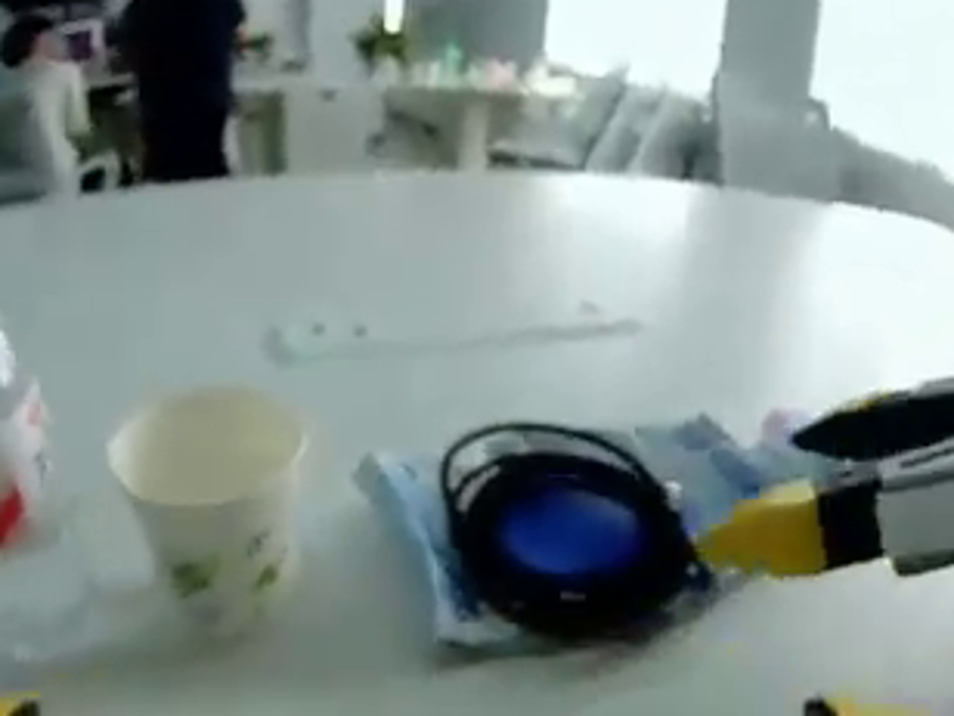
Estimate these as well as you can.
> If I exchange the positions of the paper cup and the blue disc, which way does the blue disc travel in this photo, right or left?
left
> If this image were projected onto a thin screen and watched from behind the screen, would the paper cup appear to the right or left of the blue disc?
right
